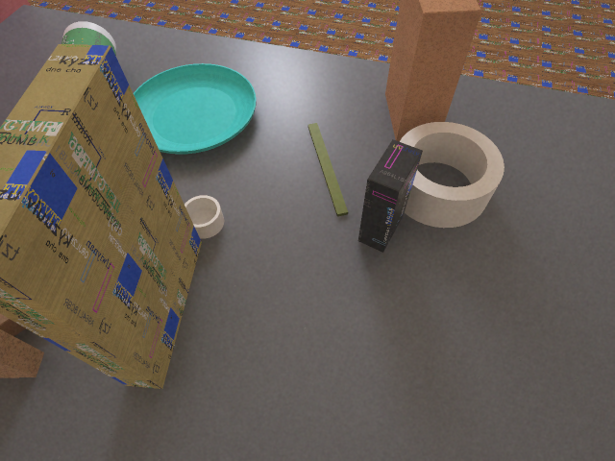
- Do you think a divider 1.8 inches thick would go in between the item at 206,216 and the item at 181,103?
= yes
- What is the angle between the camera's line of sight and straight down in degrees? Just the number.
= 33
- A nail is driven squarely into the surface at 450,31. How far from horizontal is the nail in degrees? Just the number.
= 0
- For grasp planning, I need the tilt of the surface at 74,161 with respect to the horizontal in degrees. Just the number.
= 90
